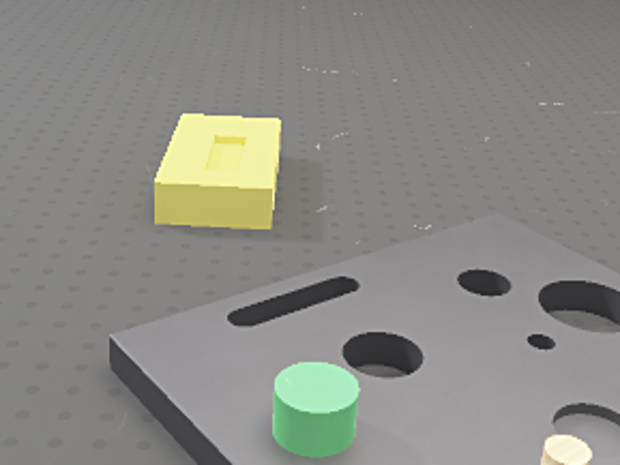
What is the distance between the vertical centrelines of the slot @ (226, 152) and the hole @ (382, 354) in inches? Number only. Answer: 6
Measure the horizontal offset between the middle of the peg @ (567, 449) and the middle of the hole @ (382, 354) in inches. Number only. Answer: 3
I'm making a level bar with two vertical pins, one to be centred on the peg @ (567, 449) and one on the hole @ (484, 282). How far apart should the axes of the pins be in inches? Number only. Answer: 4
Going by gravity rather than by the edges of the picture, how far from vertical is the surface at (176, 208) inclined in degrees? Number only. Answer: 0
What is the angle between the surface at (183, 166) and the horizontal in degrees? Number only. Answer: 0
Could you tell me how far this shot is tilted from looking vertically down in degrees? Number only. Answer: 64
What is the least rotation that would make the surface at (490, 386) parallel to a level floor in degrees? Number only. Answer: 0
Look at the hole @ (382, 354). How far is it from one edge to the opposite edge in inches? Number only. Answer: 1
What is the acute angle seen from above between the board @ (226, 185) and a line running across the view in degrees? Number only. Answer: 89
